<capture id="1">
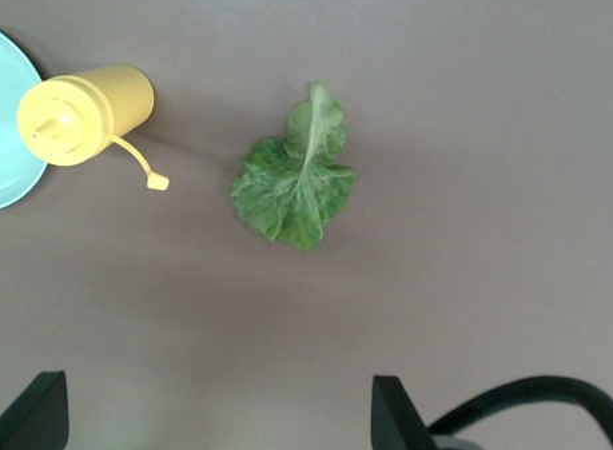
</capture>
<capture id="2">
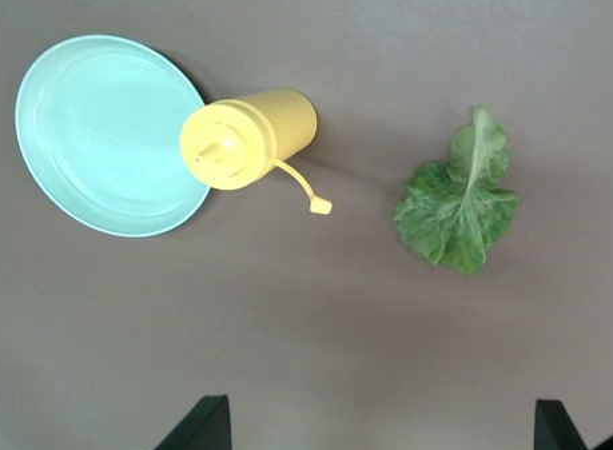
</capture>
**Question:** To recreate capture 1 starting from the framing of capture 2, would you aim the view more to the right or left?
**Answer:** right

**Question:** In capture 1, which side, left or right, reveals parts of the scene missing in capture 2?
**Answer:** right

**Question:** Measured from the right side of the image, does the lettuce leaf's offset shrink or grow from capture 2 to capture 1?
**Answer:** grow

